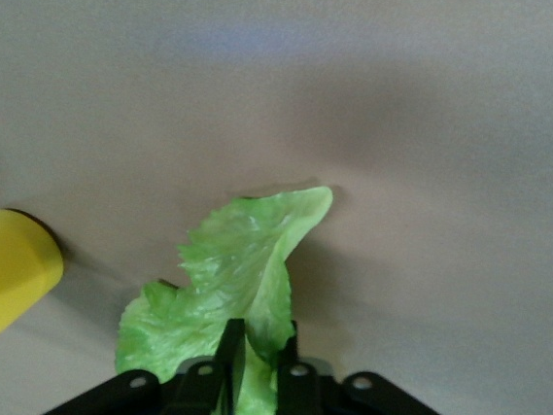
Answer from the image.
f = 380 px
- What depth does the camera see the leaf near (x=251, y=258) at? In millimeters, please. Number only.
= 146
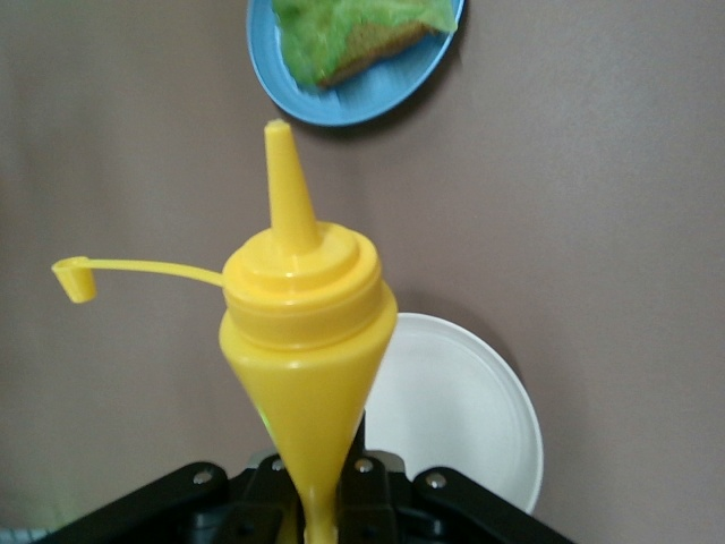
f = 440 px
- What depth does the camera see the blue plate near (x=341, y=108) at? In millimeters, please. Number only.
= 390
